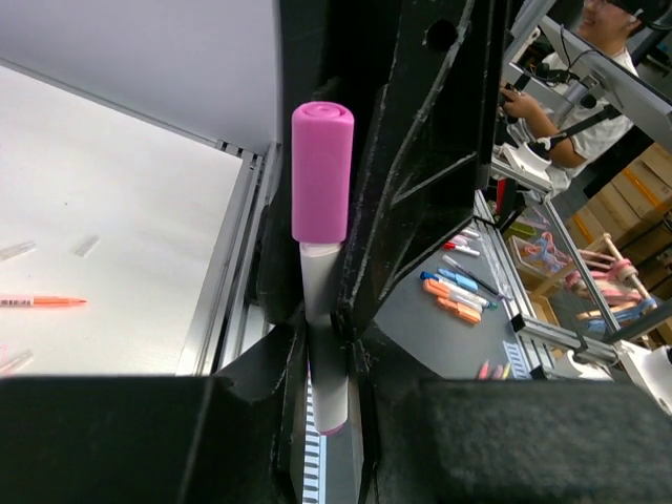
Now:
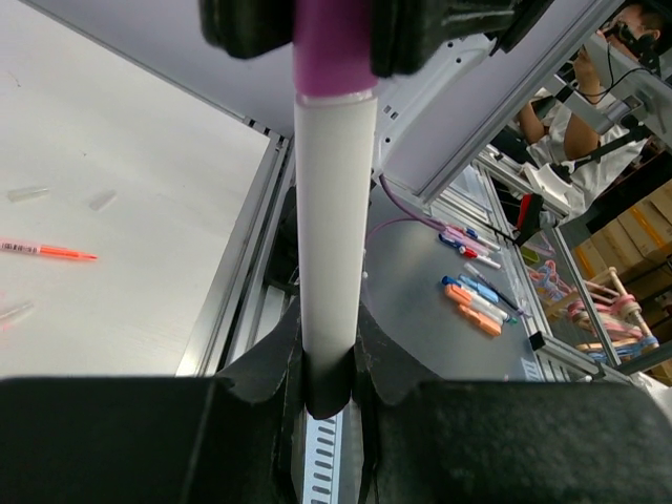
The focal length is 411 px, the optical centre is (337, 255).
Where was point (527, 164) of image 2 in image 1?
[506, 145]
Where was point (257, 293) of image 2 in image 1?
[239, 313]
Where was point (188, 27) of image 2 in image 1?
[152, 63]
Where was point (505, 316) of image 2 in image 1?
[484, 303]
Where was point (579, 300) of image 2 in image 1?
[576, 270]
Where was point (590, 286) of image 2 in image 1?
[586, 254]
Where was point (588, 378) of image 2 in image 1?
[570, 353]
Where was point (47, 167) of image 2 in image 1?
[32, 221]
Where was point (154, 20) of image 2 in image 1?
[119, 60]
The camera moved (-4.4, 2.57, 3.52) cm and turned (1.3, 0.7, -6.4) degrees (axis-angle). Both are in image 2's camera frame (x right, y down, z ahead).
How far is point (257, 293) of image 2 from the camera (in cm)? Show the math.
Match in image 1: (239, 313)
Lens distortion: small
With the camera's turn undone = (239, 313) rotated by (-1.3, -0.7, 6.4) degrees = (227, 311)
Disparity in x = 227 − 257 = -30 px
Pixels from centre = 227 − 337 = -110 px
Depth = (focal length × move right − pixels from centre × move ahead) / disparity = (411 × (-4.4) − (-110) × 3.52) / (-30) = (-1808.4 − (-387.2)) / (-30) = -1421.2 / (-30) = 47.4 cm
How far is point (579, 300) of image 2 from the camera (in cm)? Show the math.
Match in image 1: (576, 270)
Lens distortion: small
With the camera's turn undone = (576, 270) rotated by (-1.3, -0.7, 6.4) degrees = (566, 305)
Disparity in x = 566 − 579 = -13 px
Pixels from centre = 566 − 337 = 229 px
Depth = (focal length × move right − pixels from centre × move ahead) / disparity = (411 × (-4.4) − 229 × 3.52) / (-13) = (-1808.4 − 806.08) / (-13) = -2614.48 / (-13) = 201.1 cm
